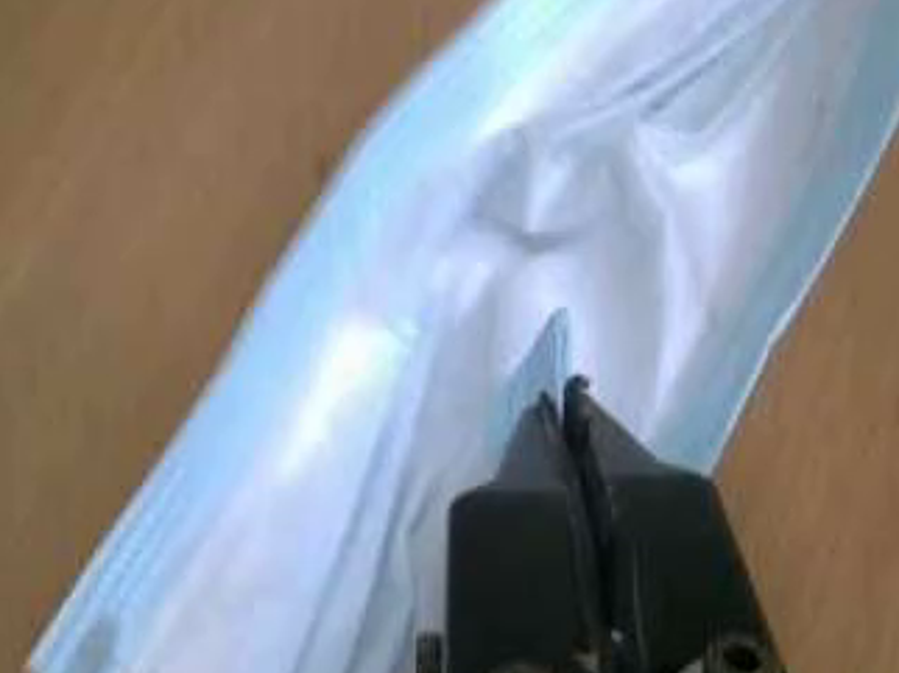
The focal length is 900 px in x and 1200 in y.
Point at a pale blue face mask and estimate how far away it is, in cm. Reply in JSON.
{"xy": [610, 188], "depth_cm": 16.8}
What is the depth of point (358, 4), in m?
0.228
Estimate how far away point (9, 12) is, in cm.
26.7
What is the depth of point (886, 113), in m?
0.174
